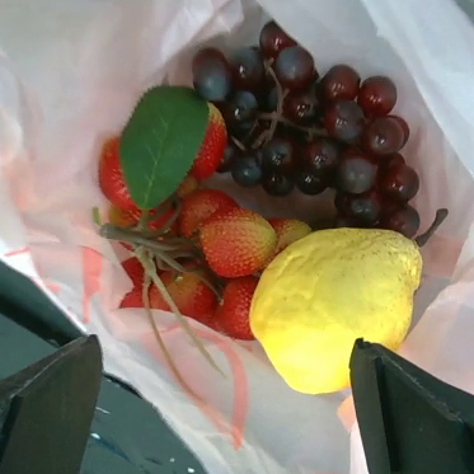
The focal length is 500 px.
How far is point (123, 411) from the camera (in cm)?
41.1
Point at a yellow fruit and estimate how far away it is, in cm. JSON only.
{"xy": [342, 285], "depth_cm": 21.6}
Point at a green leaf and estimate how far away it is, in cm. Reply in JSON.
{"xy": [162, 137], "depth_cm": 24.4}
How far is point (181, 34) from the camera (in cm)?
25.4
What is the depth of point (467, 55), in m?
0.186
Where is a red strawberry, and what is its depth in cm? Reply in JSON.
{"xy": [238, 239], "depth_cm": 25.0}
